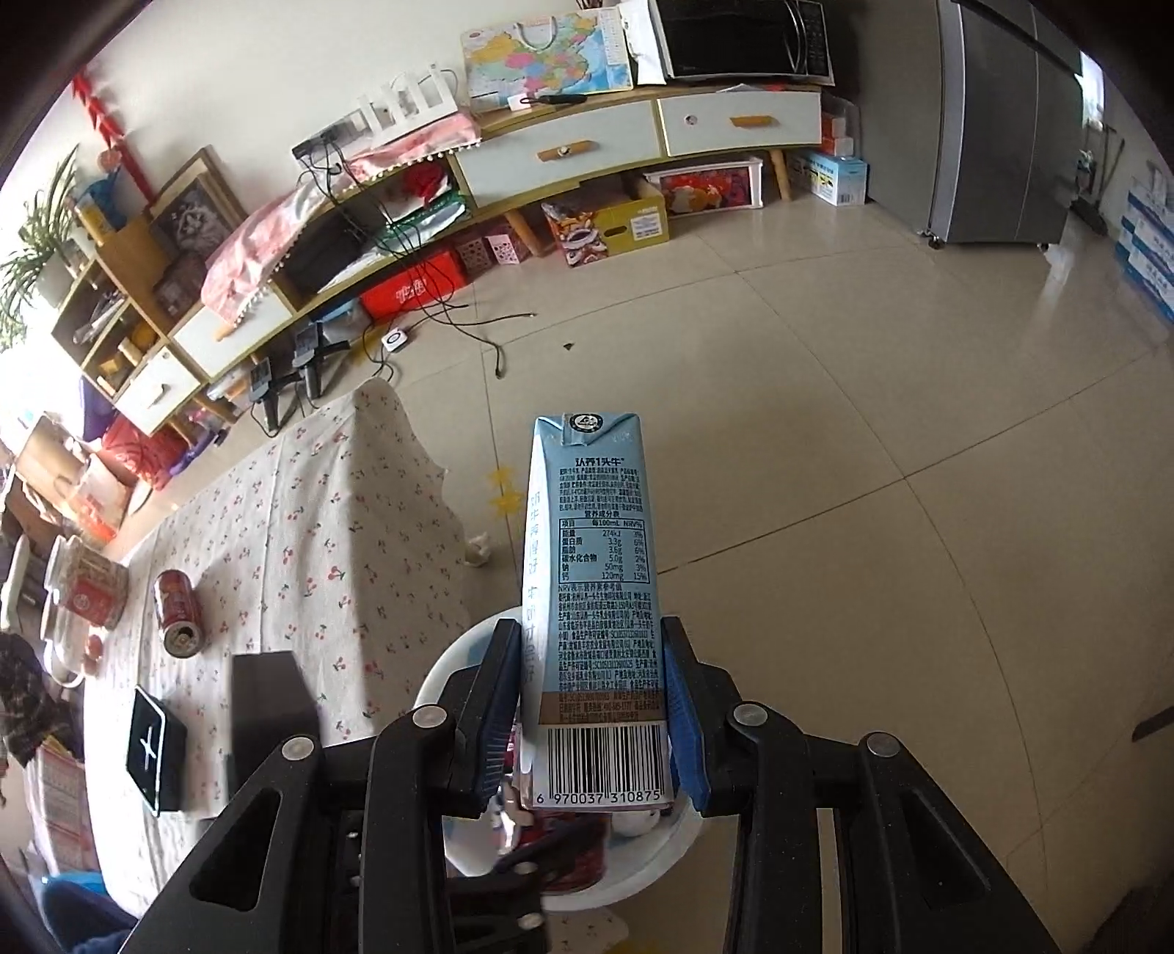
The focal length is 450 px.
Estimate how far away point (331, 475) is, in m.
0.37
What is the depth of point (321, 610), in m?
0.30
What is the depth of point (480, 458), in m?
0.77
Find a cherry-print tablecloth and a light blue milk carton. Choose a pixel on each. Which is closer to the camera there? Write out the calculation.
Cherry-print tablecloth: at (309, 529), depth ≈ 34.3 cm
Light blue milk carton: at (595, 588), depth ≈ 11.0 cm
Depths: 11.0 < 34.3
Closer: light blue milk carton
